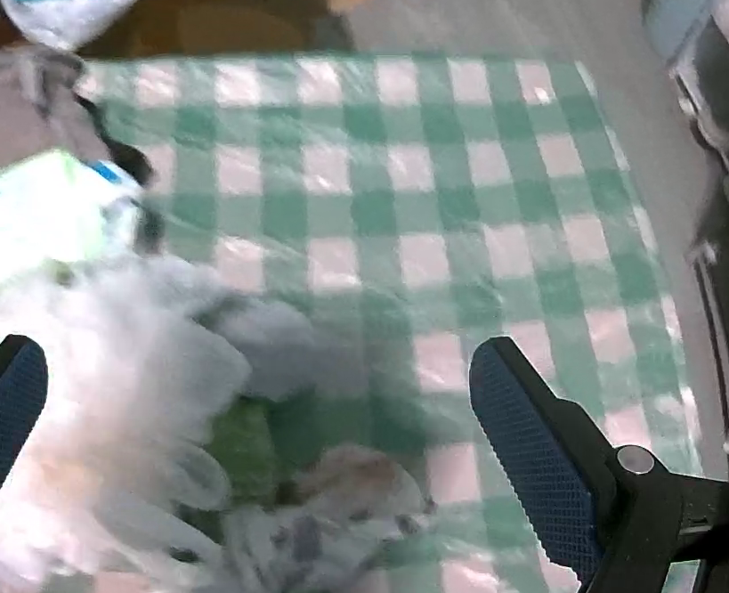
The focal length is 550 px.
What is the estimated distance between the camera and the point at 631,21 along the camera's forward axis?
1.100 meters

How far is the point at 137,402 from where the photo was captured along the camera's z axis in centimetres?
19.2

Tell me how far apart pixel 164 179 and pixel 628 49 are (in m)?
1.127

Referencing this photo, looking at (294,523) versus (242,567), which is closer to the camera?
(242,567)

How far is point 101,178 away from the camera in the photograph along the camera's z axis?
0.820ft

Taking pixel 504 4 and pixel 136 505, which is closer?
pixel 136 505

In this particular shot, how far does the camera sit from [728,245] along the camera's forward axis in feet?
2.670

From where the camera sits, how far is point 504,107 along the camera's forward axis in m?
0.404

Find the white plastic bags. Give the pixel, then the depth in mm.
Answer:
(104, 401), 187 mm

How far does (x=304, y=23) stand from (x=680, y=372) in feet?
1.821

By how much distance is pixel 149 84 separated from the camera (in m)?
0.355

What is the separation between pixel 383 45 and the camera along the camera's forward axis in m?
0.925

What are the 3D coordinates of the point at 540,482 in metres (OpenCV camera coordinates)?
(0.031, 0.032, 0.087)

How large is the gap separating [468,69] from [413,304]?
0.643ft

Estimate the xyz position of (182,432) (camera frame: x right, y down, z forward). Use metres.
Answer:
(-0.068, 0.055, 0.201)

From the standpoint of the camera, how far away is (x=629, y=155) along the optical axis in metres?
0.932

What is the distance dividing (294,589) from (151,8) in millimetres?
561
